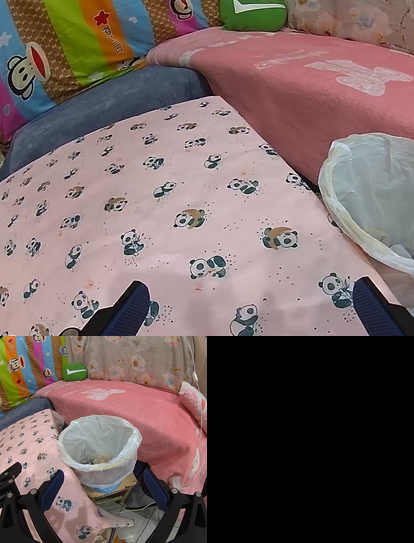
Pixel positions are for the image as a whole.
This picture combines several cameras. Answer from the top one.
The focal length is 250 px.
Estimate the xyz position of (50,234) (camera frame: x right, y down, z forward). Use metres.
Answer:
(-0.231, 0.083, 0.305)

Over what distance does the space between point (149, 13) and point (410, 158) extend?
3.689 feet

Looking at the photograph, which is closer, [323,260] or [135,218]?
[323,260]

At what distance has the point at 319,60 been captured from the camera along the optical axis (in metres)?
0.59

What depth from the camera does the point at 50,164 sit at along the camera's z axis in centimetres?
48.6

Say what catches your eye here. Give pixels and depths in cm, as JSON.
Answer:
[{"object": "panda cloth", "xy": [175, 228], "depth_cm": 27.2}]

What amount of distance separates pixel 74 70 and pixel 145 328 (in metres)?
1.04

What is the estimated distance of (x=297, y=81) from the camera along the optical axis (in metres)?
0.50

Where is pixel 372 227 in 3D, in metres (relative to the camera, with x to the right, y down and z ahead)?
(0.313, 0.105, 0.394)

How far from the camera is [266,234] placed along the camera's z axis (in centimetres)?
24.0

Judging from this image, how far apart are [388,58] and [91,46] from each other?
111.1 centimetres

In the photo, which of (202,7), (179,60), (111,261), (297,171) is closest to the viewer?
(111,261)

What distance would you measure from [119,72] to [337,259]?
114.3 centimetres

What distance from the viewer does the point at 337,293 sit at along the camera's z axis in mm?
172

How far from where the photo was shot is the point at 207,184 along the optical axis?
0.32m

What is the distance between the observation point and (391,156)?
0.33 m

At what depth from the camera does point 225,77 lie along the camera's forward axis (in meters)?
0.71

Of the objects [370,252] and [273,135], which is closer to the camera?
[370,252]
